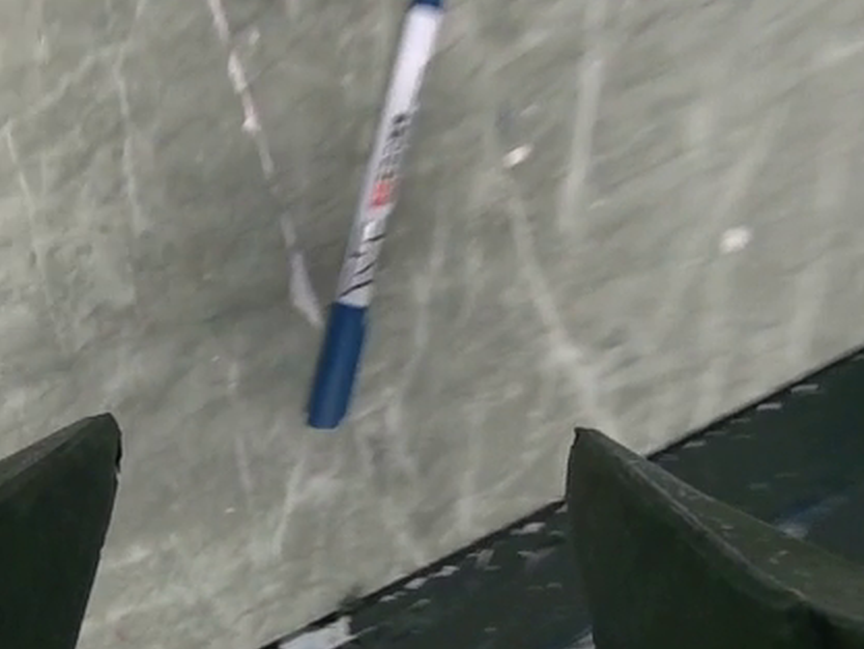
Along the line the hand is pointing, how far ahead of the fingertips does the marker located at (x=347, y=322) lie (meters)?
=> 0.090 m
